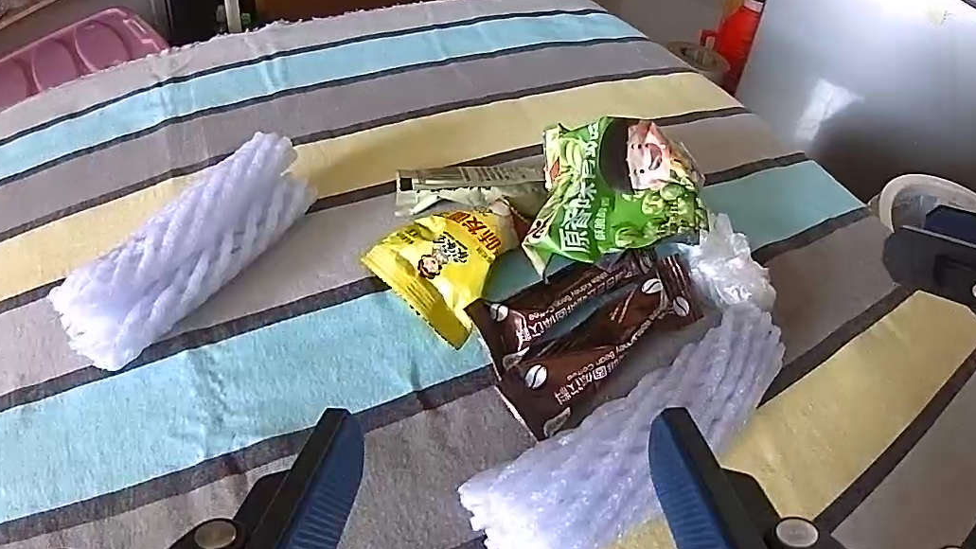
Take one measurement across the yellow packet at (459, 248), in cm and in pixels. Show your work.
Actual span: about 5.0 cm
Edge pixels: (409, 303), (503, 202)
Span in pixels = sqrt((503 - 409)^2 + (303 - 202)^2) = 138 px
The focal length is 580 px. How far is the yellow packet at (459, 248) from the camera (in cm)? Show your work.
Depth = focal length * actual span / span in pixels = 580 * 5.0 / 138 = 21.0 cm
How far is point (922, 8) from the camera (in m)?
0.56
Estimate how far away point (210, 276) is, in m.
0.18
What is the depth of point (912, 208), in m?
0.41
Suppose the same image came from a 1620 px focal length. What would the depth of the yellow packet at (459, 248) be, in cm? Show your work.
Depth = focal length * actual span / span in pixels = 1620 * 5.0 / 138 = 58.7 cm
